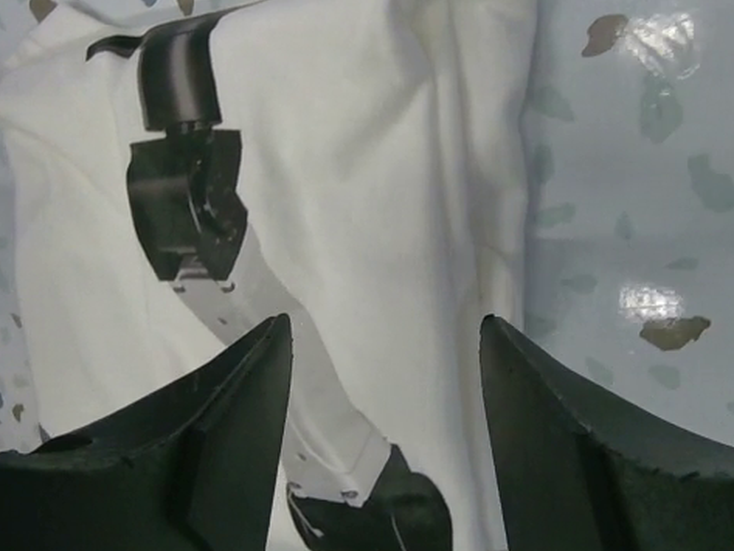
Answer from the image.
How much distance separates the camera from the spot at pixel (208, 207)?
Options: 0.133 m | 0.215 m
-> 0.215 m
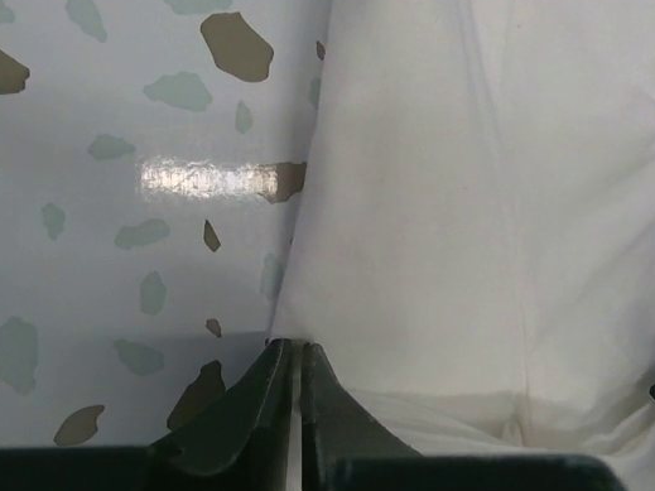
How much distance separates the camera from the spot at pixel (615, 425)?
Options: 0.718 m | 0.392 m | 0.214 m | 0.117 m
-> 0.214 m
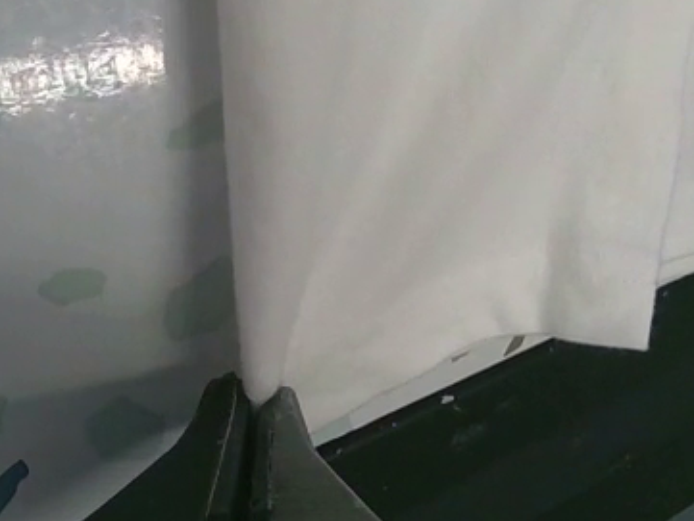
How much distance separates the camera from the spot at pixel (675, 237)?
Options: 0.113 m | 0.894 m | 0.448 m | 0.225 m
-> 0.225 m
